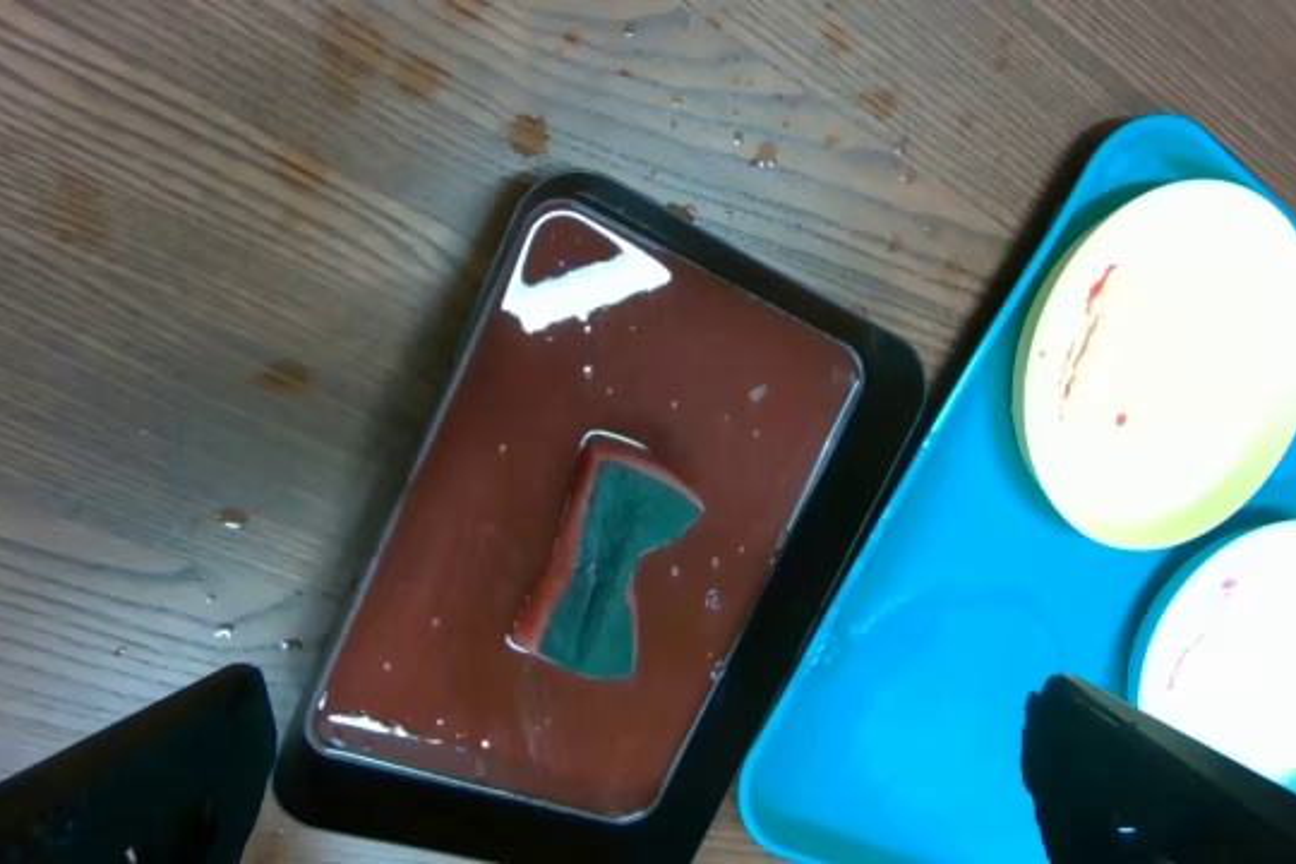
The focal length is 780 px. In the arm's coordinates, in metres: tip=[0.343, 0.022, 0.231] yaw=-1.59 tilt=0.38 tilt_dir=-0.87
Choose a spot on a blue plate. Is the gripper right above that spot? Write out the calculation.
Blue plate: at (987, 601)
Spot straight below the gripper: (482, 400)
Gap right in the picture ≈ 0.258 m
Gap up in the picture ≈ -0.118 m
Picture right, in the arm's axes = (cos(yaw), sin(yaw)) = (cos(-1.59), sin(-1.59)) = (-0.019, -1.000)
Picture up, in the arm's axes = (-sin(yaw), cos(yaw)) = (1.000, -0.019)
Move = gap right × picture right + gap up × picture up = 0.258 × (-0.019, -1.000) + (-0.118) × (1.000, -0.019) = (-0.123, -0.256) m
Goal = tip + move = (0.343, 0.022) + (-0.123, -0.256) = (0.220, -0.234) m
Distance to move = √((-0.123)² + (-0.256)²) = 0.284 m
Lined up (within 0.02 m)? 0.284 ≥ 0.02, so no
